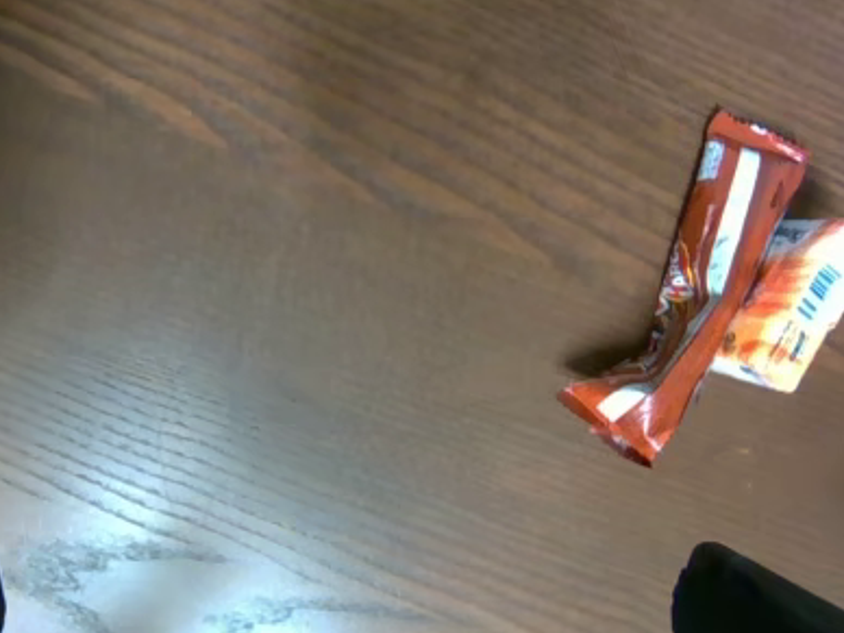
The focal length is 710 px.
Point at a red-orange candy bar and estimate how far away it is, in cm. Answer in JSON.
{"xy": [631, 403], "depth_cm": 31.2}
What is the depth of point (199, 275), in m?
0.328
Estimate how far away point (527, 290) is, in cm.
34.0
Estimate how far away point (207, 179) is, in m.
0.324
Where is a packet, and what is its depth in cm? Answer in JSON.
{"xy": [821, 264], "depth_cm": 29.6}
